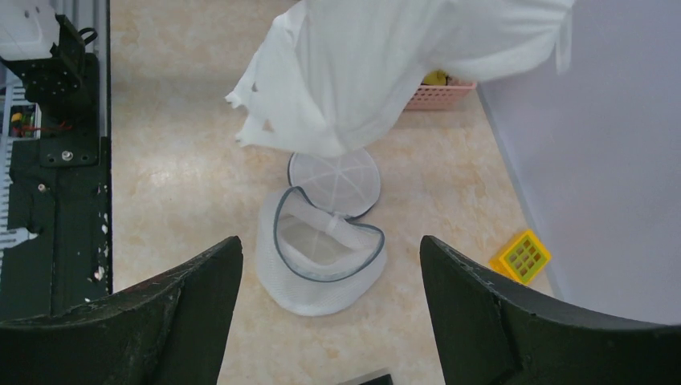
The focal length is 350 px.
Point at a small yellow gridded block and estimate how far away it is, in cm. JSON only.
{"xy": [521, 260], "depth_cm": 60.1}
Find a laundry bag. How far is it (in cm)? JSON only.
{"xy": [320, 253], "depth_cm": 54.7}
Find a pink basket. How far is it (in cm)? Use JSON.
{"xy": [434, 96], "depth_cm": 65.4}
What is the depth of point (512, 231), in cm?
65.8
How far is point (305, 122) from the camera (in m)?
0.291
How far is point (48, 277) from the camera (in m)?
0.440
